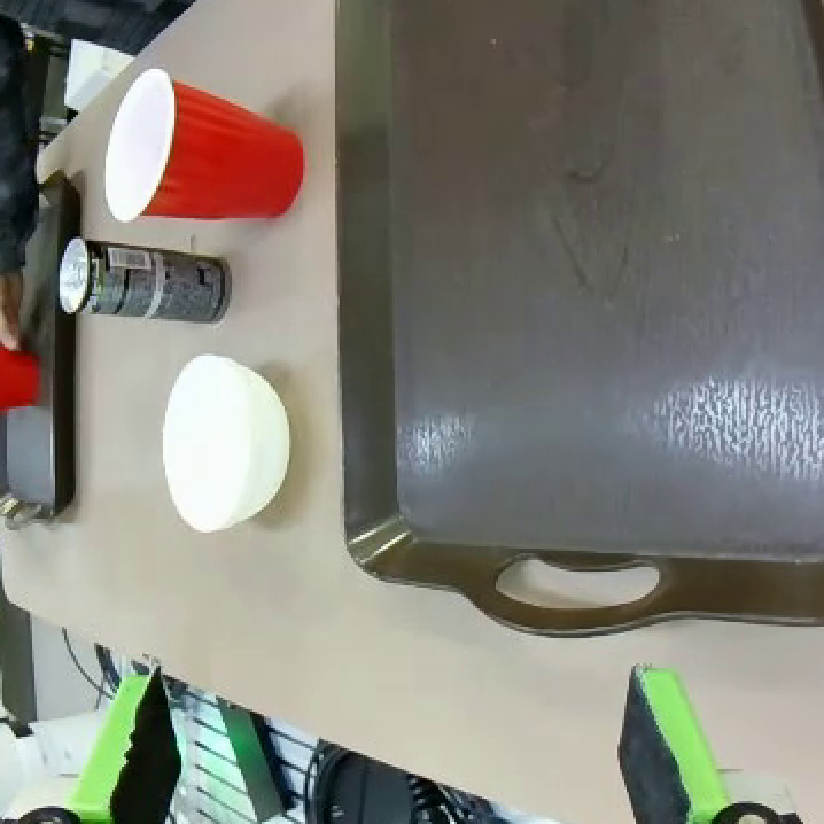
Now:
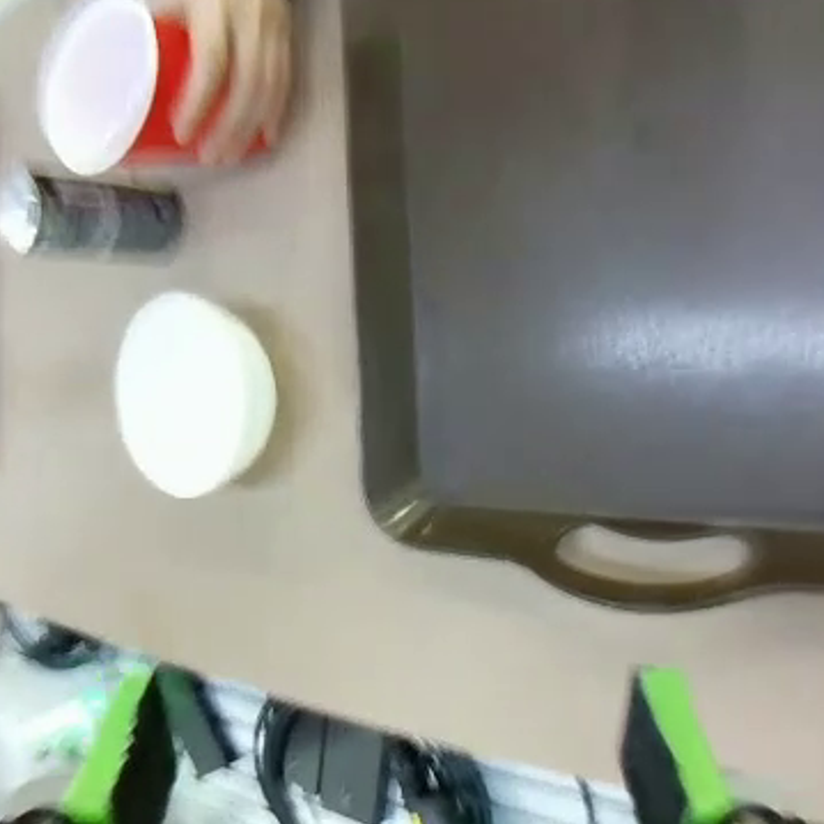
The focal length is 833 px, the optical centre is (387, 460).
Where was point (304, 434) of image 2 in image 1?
[312, 479]
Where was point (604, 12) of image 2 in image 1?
[543, 67]
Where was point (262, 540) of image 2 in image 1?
[279, 578]
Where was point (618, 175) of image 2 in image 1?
[554, 219]
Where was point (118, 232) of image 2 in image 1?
[162, 294]
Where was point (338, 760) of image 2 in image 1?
[375, 810]
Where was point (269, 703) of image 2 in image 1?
[316, 749]
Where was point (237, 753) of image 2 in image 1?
[292, 802]
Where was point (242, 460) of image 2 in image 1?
[257, 499]
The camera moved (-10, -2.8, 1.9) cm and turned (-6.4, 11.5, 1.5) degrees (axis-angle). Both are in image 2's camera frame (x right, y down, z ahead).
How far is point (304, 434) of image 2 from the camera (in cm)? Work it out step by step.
In image 1: (312, 479)
Lens distortion: small
Corrected for the turn = (312, 479) rotated by (6.4, -11.5, -1.5) degrees = (137, 389)
Shift in x = 137 - 304 = -167 px
Pixels from centre = 137 - 387 = -250 px
Depth = (focal length * move right - pixels from centre * move ahead) / shift = (833 * (-10) - (-250) * 1.9) / (-167) = (-8330 - (-475)) / (-167) = -7855 / (-167) = 47.0 cm
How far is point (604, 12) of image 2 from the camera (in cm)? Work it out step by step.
In image 1: (543, 67)
Lens distortion: too large to triangulate
Depth by eye: about 33.0 cm
